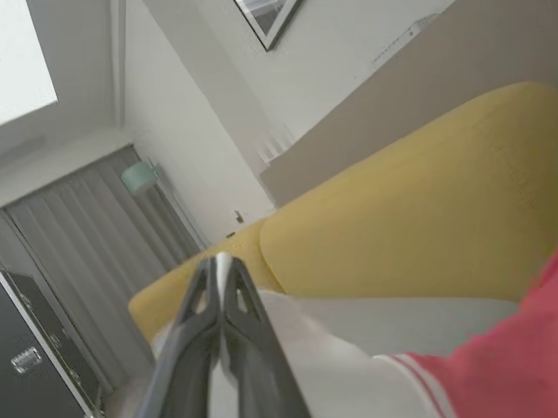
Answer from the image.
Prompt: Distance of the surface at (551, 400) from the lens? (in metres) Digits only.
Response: 0.19

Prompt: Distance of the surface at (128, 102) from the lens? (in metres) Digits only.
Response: 2.92

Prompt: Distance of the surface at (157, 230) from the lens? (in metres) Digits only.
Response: 3.38

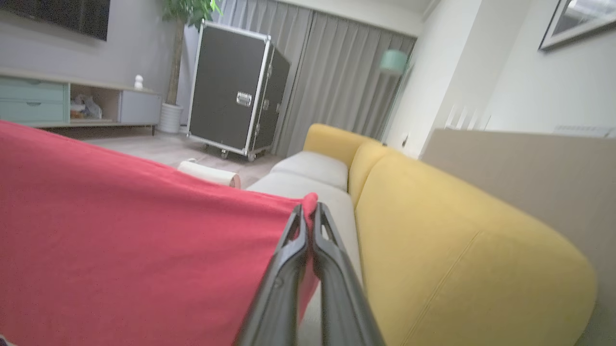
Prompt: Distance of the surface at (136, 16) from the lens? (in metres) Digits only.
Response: 2.35

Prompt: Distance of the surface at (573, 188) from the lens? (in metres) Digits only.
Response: 0.51

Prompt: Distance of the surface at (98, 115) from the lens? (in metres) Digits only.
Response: 2.14

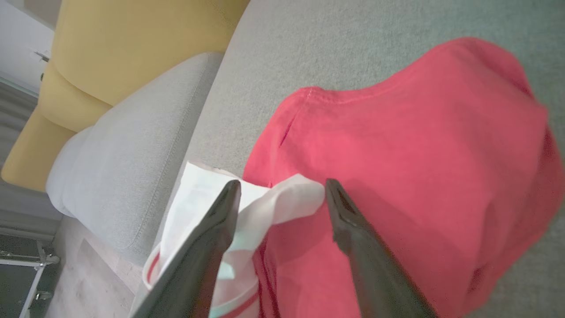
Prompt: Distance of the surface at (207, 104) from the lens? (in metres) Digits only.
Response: 0.35

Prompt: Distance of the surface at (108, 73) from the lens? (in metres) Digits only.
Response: 0.87

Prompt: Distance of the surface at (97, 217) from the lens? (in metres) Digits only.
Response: 0.52

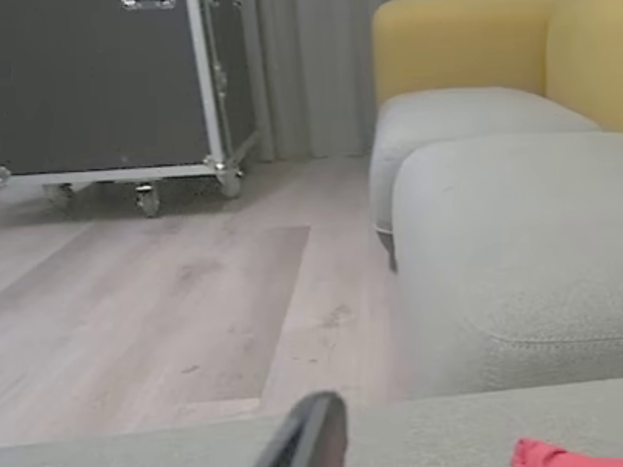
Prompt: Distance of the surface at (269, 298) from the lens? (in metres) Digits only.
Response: 1.79

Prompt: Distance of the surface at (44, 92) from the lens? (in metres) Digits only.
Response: 2.60

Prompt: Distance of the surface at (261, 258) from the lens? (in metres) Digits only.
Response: 2.10

